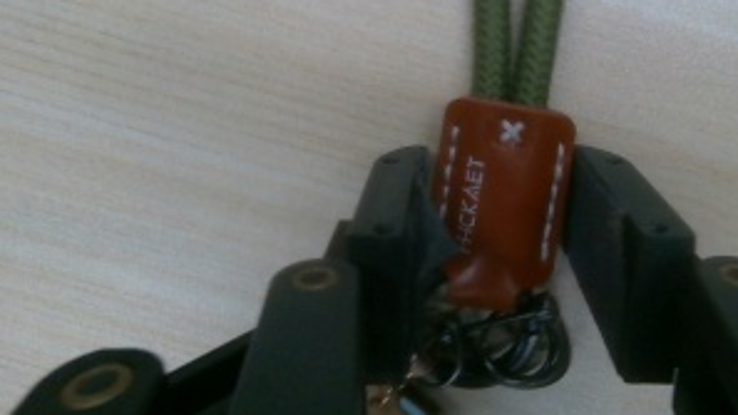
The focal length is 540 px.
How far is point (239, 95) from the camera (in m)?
0.11
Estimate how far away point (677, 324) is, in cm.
7.2
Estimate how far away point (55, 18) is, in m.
0.11
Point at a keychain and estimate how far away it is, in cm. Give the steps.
Pixel: (503, 195)
Opposite edges: (445, 116), (572, 121)
Span in pixels = √((572 − 445)² + (121 − 116)²) = 127 px
Actual span ≈ 2.0 cm
Depth = focal length × actual span / span in pixels = 540 × 2.0 / 127 = 8.5 cm
